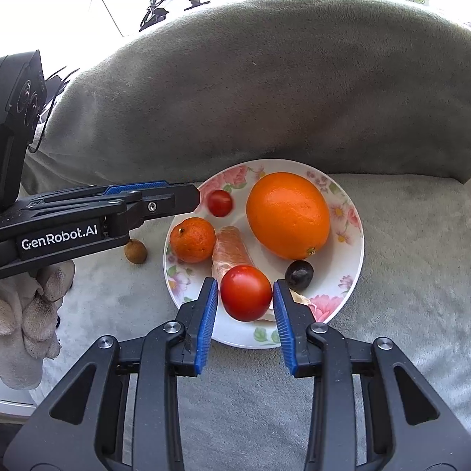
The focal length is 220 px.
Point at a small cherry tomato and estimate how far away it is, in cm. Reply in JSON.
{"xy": [220, 202], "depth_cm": 19.8}
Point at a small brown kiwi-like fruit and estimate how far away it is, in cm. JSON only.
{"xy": [135, 251], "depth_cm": 23.1}
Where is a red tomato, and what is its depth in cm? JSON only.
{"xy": [246, 292], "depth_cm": 10.8}
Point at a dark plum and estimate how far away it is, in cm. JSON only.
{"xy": [299, 274], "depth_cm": 16.8}
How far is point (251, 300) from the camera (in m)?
0.107
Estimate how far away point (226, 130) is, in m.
0.207
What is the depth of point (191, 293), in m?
0.187
